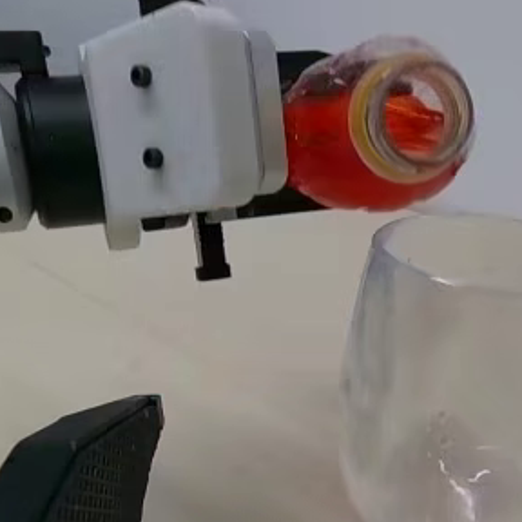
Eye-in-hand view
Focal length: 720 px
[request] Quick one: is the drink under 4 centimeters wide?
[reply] nope
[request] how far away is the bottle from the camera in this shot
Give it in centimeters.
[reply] The bottle lies at roughly 18.5 centimeters from the camera.
